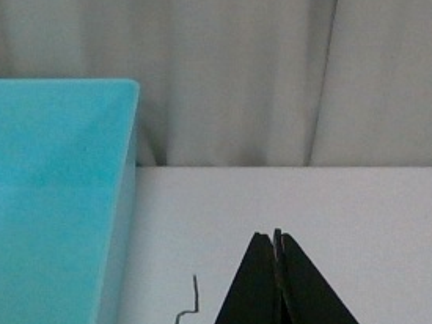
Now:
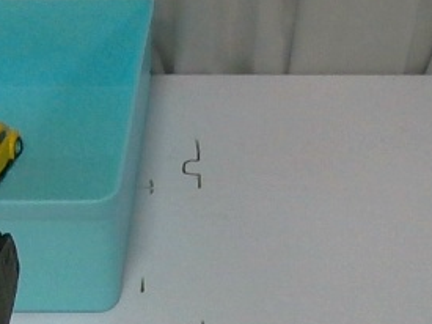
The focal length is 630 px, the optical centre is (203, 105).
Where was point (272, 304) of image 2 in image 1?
out of view
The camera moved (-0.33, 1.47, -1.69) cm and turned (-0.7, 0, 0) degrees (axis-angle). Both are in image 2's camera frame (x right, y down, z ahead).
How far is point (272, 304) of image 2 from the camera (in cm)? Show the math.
Match in image 1: out of view, so can't triangulate
Depth by eye: about 41.6 cm
